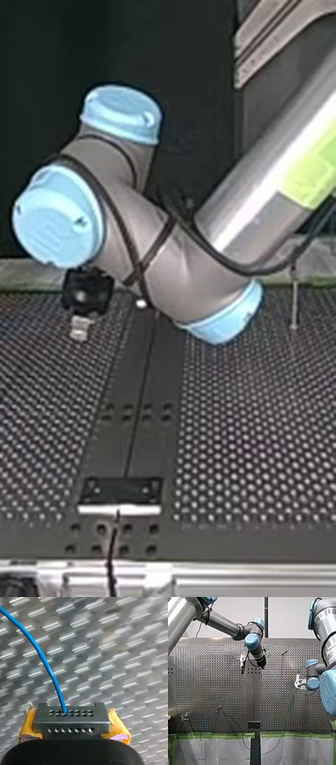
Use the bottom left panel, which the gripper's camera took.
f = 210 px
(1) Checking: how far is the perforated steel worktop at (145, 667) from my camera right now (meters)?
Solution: Approximately 0.175 m
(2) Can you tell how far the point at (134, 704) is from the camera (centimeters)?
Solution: Approximately 20.0 cm
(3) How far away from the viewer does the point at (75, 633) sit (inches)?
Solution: Approximately 6.2 in
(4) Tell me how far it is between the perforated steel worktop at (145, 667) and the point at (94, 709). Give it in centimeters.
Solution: Approximately 6.6 cm
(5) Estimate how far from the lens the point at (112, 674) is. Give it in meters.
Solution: Approximately 0.180 m
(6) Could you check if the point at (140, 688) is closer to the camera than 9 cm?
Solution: No
